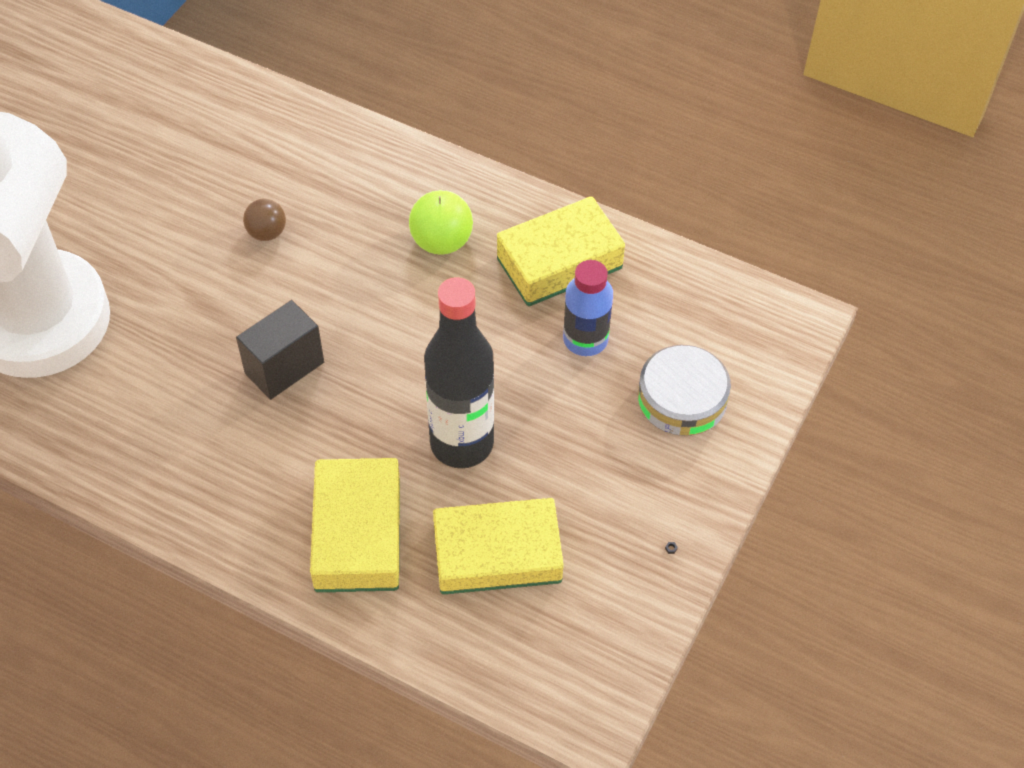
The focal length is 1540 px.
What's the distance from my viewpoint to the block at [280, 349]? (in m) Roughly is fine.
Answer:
1.4 m
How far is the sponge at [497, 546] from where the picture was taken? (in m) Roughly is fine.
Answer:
1.3 m
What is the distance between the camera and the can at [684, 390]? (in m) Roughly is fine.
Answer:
1.4 m
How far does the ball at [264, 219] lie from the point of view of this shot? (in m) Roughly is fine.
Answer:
1.5 m
